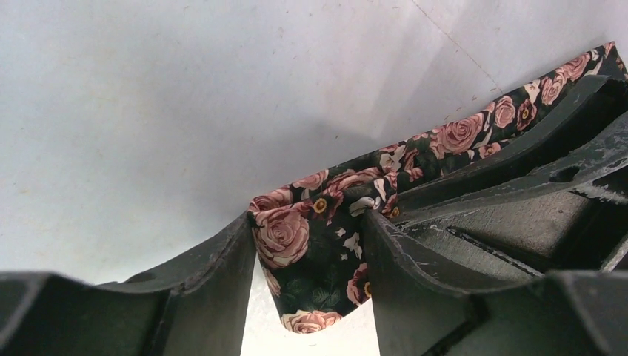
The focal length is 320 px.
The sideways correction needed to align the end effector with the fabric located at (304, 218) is 3 millimetres left.
